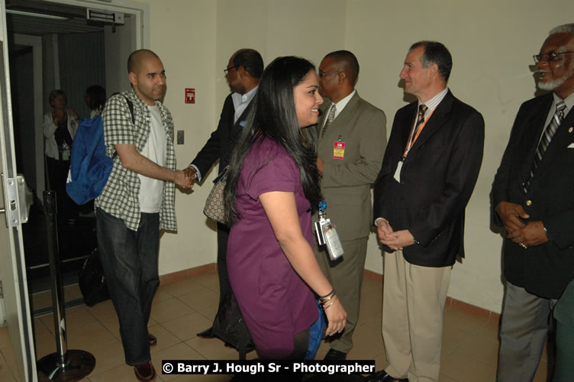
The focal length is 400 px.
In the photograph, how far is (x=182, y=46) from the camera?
3.69 meters

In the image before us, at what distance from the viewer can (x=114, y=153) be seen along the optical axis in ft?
7.75

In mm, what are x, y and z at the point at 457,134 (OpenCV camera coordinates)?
(912, -300, 2156)

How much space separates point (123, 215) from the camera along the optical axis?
236 cm

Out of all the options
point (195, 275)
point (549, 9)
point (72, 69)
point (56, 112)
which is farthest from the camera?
point (72, 69)

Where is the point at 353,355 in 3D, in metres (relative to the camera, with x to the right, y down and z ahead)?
(0.46, 1.15, 2.82)

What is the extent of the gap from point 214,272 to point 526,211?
3.02 metres

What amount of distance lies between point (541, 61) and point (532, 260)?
106cm

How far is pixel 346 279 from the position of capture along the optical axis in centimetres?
266

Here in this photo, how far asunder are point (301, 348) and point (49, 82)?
7.22 meters

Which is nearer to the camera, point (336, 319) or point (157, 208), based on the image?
point (336, 319)

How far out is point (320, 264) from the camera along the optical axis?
9.06 ft

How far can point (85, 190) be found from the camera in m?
2.33

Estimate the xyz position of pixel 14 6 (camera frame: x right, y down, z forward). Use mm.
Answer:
(-2580, -1743, 3812)

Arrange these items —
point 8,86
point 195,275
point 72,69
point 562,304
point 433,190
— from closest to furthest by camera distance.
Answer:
1. point 562,304
2. point 8,86
3. point 433,190
4. point 195,275
5. point 72,69

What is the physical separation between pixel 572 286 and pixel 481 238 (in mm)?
2155

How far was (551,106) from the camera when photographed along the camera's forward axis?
7.30 feet

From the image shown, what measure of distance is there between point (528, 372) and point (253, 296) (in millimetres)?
1722

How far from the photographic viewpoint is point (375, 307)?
3605 mm

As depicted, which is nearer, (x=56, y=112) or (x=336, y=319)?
(x=336, y=319)

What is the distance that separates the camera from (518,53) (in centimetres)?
312

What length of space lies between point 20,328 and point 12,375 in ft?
2.97

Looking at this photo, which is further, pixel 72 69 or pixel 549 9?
pixel 72 69
